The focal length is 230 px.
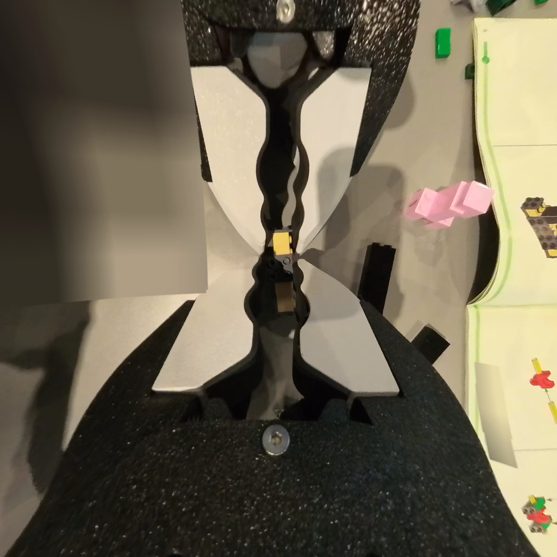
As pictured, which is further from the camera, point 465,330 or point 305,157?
point 465,330

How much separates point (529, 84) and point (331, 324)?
21.0 cm

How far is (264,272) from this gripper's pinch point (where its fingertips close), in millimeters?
11

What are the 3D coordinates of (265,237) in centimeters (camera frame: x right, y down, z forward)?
(-0.7, -2.3, 13.2)

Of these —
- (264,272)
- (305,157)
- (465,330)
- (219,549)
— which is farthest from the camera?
(465,330)

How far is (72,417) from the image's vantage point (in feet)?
0.528

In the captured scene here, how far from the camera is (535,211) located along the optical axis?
0.448 ft

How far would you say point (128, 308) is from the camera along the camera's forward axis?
158 mm

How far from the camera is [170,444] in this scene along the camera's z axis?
49 millimetres

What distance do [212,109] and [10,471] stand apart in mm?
266

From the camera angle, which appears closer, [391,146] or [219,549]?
[219,549]

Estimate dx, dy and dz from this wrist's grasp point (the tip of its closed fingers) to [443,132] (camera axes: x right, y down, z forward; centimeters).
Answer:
(10.9, -8.7, 1.1)

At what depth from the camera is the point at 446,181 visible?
15.6cm

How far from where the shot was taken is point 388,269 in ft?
0.494

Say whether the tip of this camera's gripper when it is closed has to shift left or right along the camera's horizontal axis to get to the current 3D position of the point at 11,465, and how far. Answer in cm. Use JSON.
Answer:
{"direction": "left", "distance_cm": 18.5}

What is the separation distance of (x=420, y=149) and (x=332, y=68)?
0.099 meters

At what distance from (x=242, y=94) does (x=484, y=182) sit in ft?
0.545

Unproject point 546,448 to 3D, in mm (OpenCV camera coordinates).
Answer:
(186, 119, 162)

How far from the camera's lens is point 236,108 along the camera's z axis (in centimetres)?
9.1

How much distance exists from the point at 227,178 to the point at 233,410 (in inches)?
5.79

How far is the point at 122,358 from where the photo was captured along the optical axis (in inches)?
6.30

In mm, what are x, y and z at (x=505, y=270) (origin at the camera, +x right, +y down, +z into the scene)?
(132, -5, 136)

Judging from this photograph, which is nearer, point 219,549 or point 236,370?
point 219,549

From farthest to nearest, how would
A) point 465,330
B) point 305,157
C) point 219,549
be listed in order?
point 465,330 > point 305,157 > point 219,549

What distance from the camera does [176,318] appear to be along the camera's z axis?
0.085 m

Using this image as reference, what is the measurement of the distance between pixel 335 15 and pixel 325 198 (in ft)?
0.206

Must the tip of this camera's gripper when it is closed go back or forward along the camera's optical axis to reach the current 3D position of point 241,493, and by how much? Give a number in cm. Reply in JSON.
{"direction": "back", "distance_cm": 10.1}
